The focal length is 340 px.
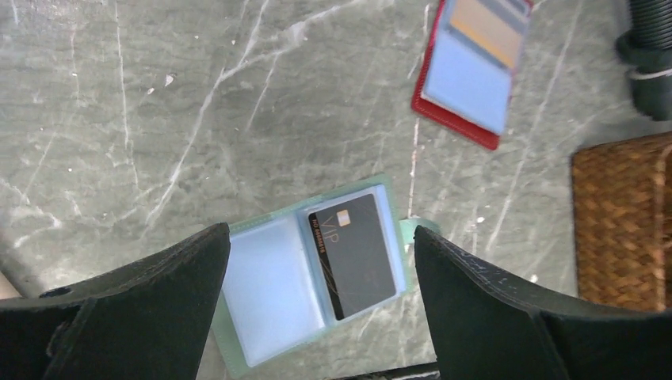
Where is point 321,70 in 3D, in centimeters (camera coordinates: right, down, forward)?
(-1.0, -9.1, 25.5)

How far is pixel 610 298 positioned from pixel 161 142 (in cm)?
45.9

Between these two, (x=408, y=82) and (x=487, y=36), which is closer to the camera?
(x=408, y=82)

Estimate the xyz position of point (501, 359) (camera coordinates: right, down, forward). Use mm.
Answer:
(35, 35, 72)

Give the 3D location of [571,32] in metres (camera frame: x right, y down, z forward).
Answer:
(0.263, -0.177, 0.375)

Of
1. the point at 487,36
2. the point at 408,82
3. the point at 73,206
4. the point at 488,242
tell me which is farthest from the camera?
the point at 488,242

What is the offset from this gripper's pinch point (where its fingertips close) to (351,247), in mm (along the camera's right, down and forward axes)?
(18, 24, 107)

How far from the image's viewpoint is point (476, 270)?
0.307ft

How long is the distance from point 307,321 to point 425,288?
0.147m

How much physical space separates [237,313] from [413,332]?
15.9 cm

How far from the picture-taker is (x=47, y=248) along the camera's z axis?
0.630 ft

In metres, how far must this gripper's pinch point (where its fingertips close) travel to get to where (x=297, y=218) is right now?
0.098

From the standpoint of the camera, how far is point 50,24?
0.188 metres

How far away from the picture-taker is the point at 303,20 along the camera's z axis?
0.813 ft

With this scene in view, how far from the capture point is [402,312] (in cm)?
29.6

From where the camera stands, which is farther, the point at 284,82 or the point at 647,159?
the point at 647,159

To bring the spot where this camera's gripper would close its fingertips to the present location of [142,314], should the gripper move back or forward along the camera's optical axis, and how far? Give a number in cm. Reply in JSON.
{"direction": "back", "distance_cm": 6.8}

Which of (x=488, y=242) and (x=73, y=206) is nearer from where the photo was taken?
(x=73, y=206)

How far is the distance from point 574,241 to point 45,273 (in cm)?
48.4

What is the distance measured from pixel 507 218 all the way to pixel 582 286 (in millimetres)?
145

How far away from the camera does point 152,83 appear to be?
210 mm

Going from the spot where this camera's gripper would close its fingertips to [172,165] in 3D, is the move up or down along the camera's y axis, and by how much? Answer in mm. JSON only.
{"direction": "up", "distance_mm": 34}

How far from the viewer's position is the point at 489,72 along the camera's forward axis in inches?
12.27

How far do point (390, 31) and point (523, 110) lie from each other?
6.71 inches

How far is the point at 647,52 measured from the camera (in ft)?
1.249

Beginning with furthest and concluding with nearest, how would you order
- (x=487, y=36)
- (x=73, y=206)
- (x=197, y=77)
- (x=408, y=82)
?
1. (x=487, y=36)
2. (x=408, y=82)
3. (x=197, y=77)
4. (x=73, y=206)

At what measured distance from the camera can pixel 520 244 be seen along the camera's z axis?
1.164 ft
